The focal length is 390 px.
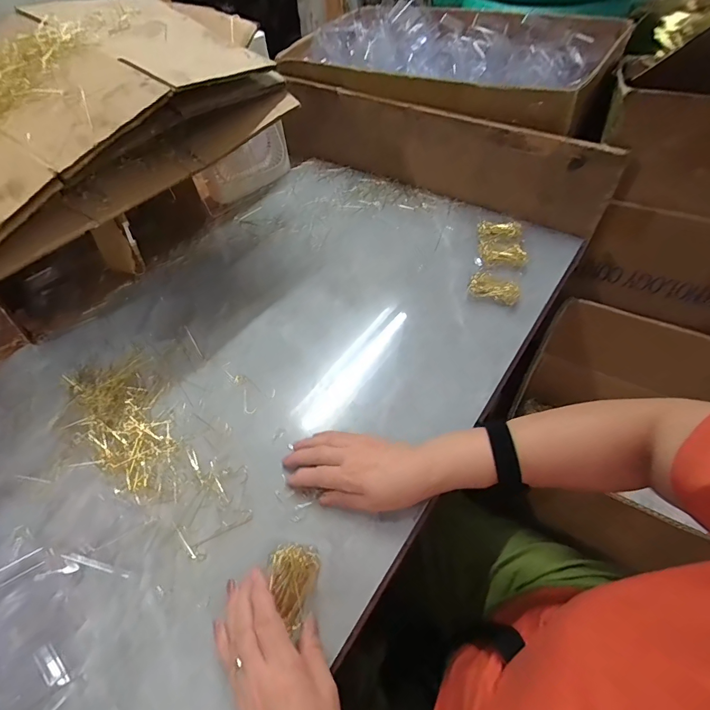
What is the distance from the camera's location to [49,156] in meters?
0.416

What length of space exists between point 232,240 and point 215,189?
16.8cm

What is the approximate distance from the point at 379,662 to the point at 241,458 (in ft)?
1.908

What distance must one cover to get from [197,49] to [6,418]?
560 millimetres

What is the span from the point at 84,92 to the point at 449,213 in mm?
579

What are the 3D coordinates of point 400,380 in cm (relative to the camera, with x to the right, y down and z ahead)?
(5.9, 3.2, 50.4)

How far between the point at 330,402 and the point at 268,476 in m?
0.116

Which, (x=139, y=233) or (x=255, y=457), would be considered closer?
(x=255, y=457)

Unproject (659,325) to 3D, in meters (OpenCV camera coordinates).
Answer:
(0.491, -0.048, 0.636)

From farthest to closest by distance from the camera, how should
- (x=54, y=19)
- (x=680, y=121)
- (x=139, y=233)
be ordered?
(x=139, y=233)
(x=54, y=19)
(x=680, y=121)

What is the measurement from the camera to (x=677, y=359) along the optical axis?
66.2 cm

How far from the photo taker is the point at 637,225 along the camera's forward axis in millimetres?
750

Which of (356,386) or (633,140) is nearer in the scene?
(356,386)

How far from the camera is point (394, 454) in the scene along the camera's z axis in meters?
0.400

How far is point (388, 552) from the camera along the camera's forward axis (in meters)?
0.387

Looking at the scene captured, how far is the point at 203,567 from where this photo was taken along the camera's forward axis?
15.23 inches

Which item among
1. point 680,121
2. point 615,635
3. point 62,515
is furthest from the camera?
point 680,121

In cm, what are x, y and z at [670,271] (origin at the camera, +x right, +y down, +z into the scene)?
(67.9, -18.0, 84.7)

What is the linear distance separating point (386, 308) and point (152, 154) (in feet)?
1.213

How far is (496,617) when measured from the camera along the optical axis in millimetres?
474

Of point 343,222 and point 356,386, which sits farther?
point 343,222

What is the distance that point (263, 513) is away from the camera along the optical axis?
0.414 m

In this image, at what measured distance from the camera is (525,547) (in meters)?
0.536
